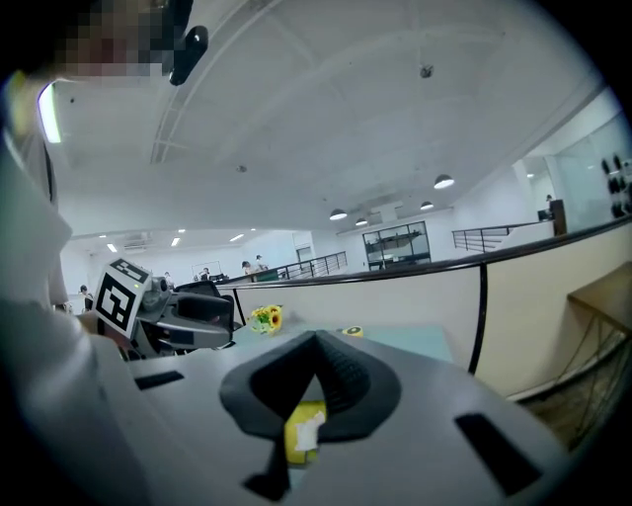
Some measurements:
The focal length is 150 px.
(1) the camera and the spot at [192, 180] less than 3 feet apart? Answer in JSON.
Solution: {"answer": false}
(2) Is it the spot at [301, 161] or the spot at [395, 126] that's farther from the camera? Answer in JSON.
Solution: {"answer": "spot at [301, 161]"}
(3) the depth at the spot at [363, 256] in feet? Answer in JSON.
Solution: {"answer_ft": 22.8}
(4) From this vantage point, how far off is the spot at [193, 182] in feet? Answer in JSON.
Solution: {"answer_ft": 7.7}
